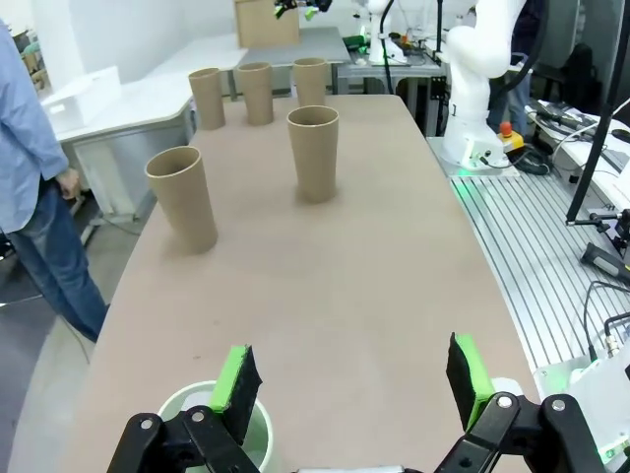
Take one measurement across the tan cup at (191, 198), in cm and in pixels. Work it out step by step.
Real size ~ 7.4 cm
Opposite edges: (161, 207), (208, 194)
Apparent size = sqrt((208 - 161)**2 + (207 - 194)**2) = 49 px
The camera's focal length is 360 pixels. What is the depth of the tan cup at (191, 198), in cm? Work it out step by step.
Distance from the camera = focal length * real size / apparent size = 360 * 7.4 / 49 = 54.4 cm
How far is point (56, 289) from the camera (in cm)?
112.7
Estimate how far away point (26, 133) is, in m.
0.73
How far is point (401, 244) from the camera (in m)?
0.57
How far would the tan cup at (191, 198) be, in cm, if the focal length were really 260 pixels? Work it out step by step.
Distance from the camera = focal length * real size / apparent size = 260 * 7.4 / 49 = 39.3 cm
